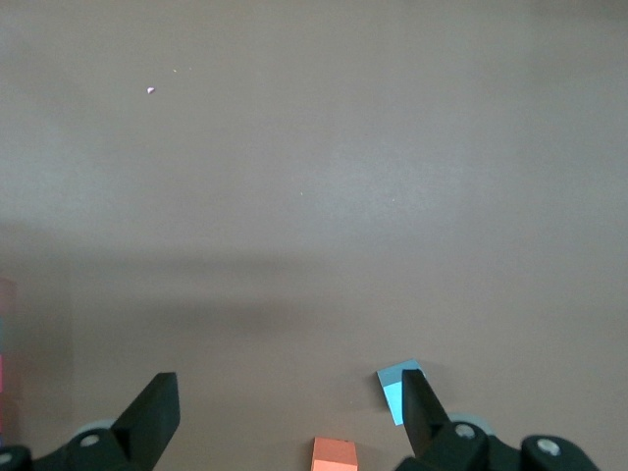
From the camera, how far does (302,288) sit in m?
0.57

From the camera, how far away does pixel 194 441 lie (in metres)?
0.59

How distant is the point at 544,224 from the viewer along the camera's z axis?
56.8 centimetres

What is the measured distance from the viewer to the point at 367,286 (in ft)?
1.88

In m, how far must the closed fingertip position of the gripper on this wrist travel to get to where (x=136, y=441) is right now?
0.07

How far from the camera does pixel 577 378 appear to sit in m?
0.58

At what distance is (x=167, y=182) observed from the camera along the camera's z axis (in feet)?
1.86

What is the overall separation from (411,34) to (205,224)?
41.4 cm

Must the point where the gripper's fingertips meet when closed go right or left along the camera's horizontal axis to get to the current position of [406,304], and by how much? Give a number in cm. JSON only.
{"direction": "right", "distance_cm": 14.8}

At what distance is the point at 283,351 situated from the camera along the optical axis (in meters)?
0.58

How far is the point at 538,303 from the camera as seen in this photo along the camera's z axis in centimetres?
57.4

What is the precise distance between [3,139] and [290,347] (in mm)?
533

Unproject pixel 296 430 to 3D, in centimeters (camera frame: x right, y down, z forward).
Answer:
(-3.0, 29.9, 58.5)

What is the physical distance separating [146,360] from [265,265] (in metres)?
0.24

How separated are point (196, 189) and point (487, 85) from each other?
1.502 ft

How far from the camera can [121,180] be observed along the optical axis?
0.57 metres

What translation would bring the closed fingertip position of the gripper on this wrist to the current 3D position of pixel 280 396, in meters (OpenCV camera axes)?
(-0.045, 0.186, 0.419)

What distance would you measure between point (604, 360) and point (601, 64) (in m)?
0.45

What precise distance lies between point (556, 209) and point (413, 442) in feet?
1.83

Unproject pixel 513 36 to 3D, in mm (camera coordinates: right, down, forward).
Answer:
(291, -295, 554)

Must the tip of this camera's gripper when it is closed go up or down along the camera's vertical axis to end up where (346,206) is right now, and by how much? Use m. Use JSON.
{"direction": "up", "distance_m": 0.105}

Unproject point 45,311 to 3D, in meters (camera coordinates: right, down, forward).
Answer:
(-0.415, 0.114, 0.576)
